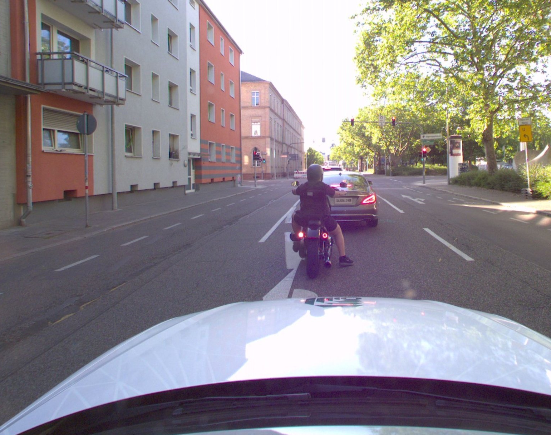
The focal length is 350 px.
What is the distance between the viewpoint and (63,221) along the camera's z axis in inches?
465

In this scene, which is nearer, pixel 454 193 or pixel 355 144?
pixel 454 193

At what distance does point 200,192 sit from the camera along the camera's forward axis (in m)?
23.4

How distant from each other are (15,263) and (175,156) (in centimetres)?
1278

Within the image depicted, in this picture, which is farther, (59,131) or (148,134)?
(148,134)

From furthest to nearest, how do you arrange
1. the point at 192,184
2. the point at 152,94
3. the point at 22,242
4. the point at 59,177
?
1. the point at 192,184
2. the point at 152,94
3. the point at 59,177
4. the point at 22,242

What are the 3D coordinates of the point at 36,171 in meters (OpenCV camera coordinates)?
(-6.73, -1.39, 11.07)

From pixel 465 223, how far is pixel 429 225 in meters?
1.05

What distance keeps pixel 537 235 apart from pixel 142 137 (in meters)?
15.4

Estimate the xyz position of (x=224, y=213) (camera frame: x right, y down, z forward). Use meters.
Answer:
(-1.74, -0.20, 13.07)

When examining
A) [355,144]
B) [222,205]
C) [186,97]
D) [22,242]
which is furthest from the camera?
[355,144]

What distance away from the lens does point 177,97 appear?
1947 cm

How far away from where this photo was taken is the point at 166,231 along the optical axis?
31.7ft

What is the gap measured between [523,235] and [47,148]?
1354 centimetres

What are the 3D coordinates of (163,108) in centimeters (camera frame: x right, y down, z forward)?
(-551, -552, 1803)

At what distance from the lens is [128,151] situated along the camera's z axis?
52.9 feet

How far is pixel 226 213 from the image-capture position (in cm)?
1313

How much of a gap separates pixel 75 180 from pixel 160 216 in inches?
112

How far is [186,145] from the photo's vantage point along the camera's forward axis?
20.7 m

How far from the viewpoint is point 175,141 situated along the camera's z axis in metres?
19.8

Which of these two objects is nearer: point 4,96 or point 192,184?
point 4,96

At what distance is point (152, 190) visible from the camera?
17.8m

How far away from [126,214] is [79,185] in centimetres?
171
